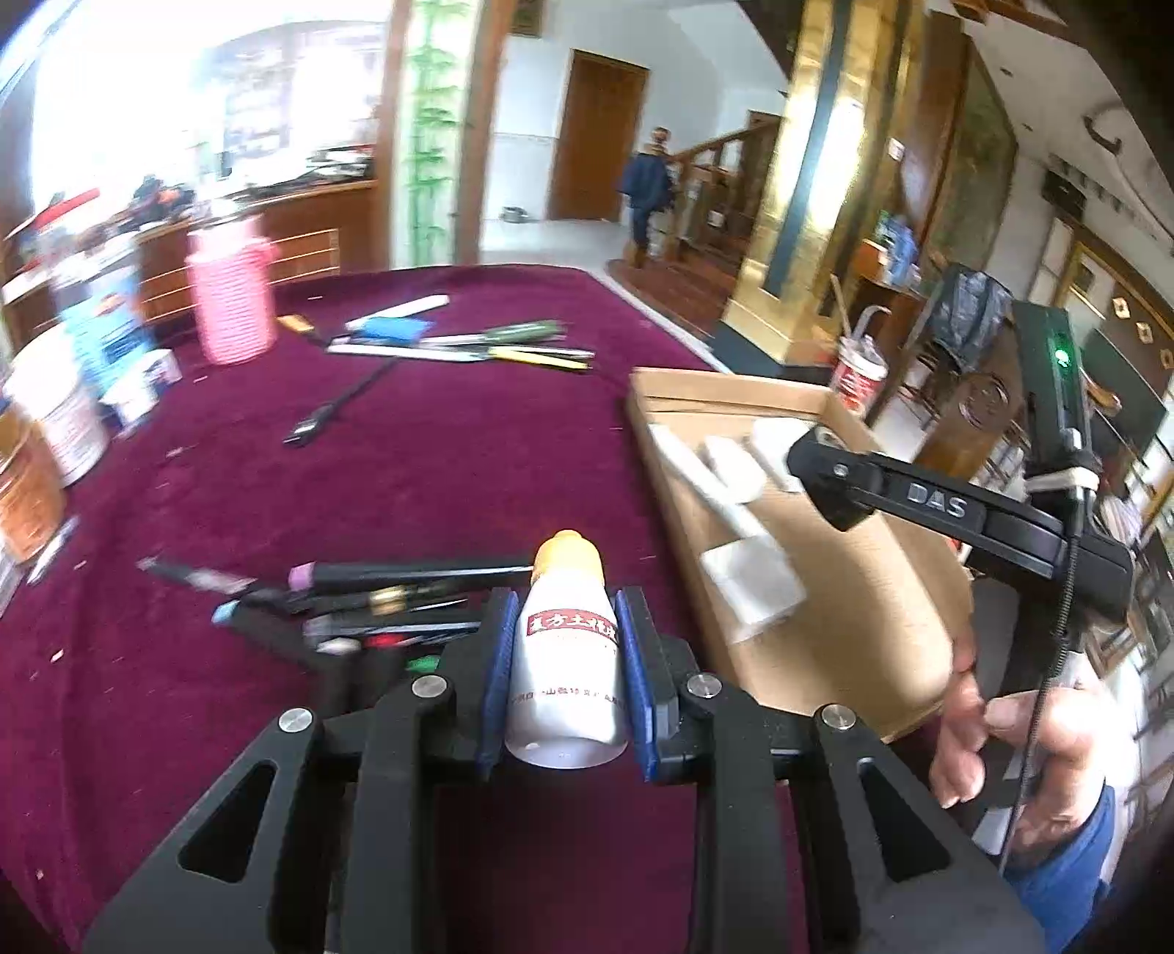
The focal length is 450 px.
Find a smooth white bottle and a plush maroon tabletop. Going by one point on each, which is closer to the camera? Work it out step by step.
Smooth white bottle: at (567, 665), depth ~ 9.0 cm
Plush maroon tabletop: at (441, 456), depth ~ 30.2 cm
Depths: 9.0 < 30.2
Answer: smooth white bottle
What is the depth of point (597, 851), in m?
0.140
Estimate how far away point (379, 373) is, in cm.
36.3
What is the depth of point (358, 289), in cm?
48.4
